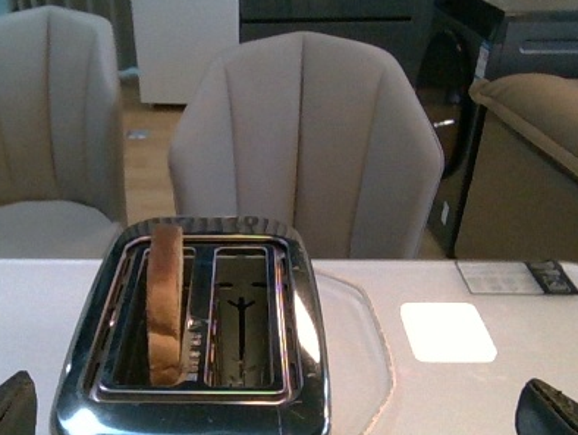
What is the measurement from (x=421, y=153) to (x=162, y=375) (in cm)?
84.3

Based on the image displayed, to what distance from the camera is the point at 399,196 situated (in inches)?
43.75

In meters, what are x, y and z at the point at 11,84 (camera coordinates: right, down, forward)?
(-0.643, -0.309, 1.316)

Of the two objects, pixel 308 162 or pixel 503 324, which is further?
pixel 308 162

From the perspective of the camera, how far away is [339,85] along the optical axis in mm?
1133

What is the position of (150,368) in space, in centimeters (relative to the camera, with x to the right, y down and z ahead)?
(-7.9, 8.5, 32.0)

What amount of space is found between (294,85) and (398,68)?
0.196 meters

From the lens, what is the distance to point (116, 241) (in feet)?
1.434

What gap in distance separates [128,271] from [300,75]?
806 mm

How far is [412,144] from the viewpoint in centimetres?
108.5

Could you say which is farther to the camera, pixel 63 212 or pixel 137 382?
pixel 63 212

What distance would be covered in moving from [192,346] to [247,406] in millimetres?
58

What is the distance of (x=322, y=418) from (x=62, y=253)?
3.533 ft

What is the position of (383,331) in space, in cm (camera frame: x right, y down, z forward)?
(10.3, 12.5, 64.7)

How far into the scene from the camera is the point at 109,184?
137.4 centimetres

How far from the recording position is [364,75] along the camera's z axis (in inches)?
44.43

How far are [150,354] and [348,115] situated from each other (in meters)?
0.883

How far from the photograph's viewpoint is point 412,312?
26.88 inches

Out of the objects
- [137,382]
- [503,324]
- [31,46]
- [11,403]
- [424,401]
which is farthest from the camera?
[31,46]

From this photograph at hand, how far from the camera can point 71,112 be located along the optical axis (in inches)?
52.54

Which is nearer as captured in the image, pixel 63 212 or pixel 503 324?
pixel 503 324

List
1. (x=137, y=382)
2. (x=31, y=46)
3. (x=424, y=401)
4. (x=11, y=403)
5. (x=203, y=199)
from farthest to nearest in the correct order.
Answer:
(x=31, y=46) > (x=203, y=199) > (x=424, y=401) > (x=137, y=382) > (x=11, y=403)

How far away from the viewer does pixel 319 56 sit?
3.726 ft
